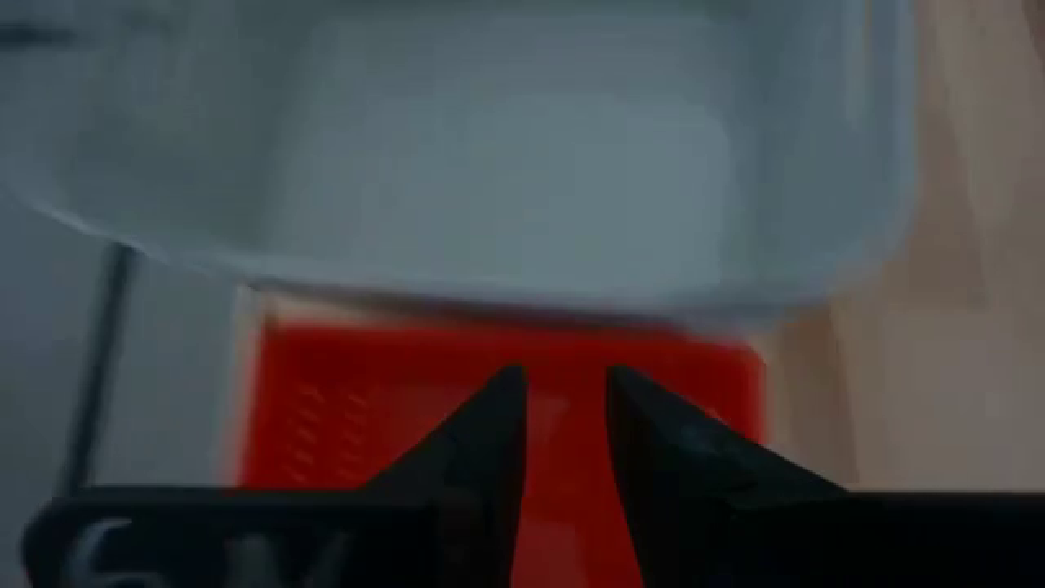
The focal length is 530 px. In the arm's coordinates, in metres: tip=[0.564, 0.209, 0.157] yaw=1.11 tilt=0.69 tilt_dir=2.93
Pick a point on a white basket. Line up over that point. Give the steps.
White basket: pixel (489, 164)
Going straight down, the gripper lands at: (614, 436)
Offset right in the picture ≈ -0.052 m
Offset up in the picture ≈ 0.130 m
Picture right, in the arm's axes = (cos(yaw), sin(yaw)) = (cos(1.11), sin(1.11)) = (0.445, 0.896)
Picture up, in the arm's axes = (-sin(yaw), cos(yaw)) = (-0.896, 0.445)
Move = offset right × picture right + offset up × picture up = -0.052 × (0.445, 0.896) + 0.130 × (-0.896, 0.445) = (-0.140, 0.011) m
Goal = tip + move = (0.564, 0.209) + (-0.140, 0.011) = (0.424, 0.220) m
Distance to move = √((-0.140)² + 0.011²) = 0.140 m
Lined up already (within 0.02 m)? 0.140 ≥ 0.02, so no
